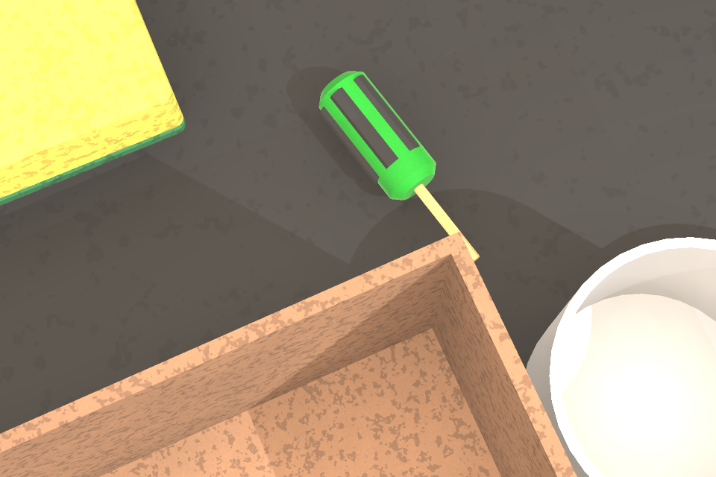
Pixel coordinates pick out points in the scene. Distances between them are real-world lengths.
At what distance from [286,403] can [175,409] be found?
0.072 meters

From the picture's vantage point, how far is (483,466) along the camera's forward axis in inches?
16.85

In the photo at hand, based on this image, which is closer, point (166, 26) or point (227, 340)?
point (227, 340)

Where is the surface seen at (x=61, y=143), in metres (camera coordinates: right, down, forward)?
(-0.097, -0.031, 0.423)

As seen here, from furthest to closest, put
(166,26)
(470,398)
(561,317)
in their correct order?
1. (166,26)
2. (470,398)
3. (561,317)

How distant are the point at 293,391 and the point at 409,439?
4.2 centimetres

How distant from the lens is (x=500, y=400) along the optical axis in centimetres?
35.2

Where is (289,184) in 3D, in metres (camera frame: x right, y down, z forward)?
(-0.024, -0.019, 0.454)

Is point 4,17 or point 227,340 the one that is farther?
point 4,17

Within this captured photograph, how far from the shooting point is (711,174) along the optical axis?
453mm

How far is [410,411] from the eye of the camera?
17.03 inches

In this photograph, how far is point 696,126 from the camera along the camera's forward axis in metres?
0.457

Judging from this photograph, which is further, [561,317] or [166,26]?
[166,26]

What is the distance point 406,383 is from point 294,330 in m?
0.111

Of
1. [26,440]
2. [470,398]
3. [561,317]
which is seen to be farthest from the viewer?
[470,398]

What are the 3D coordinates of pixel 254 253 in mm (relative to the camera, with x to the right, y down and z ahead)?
(-36, 5, 449)

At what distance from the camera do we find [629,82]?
461mm

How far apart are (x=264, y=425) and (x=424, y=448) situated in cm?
5.4

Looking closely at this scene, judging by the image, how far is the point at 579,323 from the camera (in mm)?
437

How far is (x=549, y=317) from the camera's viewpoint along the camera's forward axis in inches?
17.40

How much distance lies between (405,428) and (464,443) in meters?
0.020

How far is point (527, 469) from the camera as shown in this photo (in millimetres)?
357

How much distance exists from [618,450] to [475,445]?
0.047m
